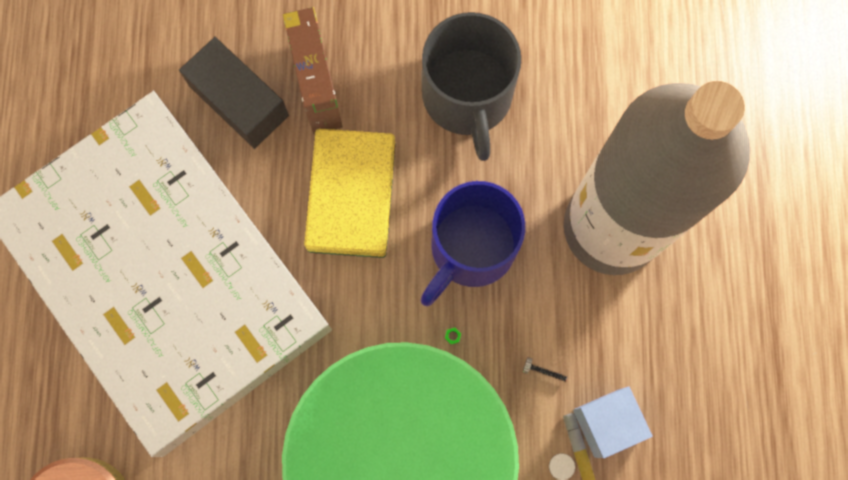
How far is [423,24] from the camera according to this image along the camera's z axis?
35.48 inches

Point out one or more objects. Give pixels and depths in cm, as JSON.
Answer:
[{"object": "block", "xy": [612, 423], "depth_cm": 78.5}]

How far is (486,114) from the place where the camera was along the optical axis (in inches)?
32.72

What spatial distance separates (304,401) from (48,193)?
28.4cm

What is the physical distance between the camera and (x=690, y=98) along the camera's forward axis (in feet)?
1.896

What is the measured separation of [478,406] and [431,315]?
0.093 m

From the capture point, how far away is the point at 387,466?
815mm

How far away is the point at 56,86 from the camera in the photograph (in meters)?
0.888

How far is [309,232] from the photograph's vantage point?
0.835 meters

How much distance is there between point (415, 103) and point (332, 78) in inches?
3.11

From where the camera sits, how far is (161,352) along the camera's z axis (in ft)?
2.619

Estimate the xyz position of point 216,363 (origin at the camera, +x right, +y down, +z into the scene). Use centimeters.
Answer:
(-16.9, 10.0, 79.7)

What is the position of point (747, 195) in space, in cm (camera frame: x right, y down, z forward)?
(28.7, -3.9, 86.9)

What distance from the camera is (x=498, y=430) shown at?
0.786 meters

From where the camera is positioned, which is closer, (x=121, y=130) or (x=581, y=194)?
(x=581, y=194)

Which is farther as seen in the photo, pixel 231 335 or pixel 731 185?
pixel 231 335

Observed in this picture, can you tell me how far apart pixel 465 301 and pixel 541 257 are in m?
0.077
